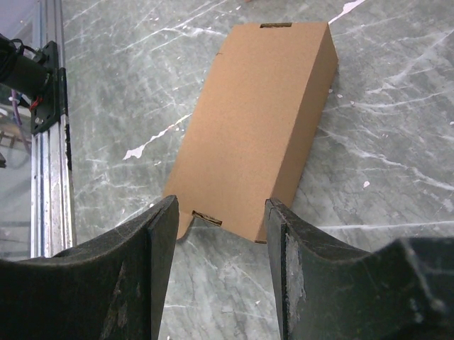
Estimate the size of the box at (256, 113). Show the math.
True size: about 17.8 cm
Edge pixels: (218, 225), (288, 23)
Size in the image = sqrt((288 - 218)^2 + (225 - 23)^2) = 214 px
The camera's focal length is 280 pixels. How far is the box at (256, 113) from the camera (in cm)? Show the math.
Distance = focal length * true size / size in the image = 280 * 17.8 / 214 = 23.3 cm
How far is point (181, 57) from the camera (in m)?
0.368
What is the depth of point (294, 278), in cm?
8.9
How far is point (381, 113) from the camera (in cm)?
23.2
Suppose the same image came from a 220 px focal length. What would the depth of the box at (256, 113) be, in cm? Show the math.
Distance = focal length * true size / size in the image = 220 * 17.8 / 214 = 18.3 cm
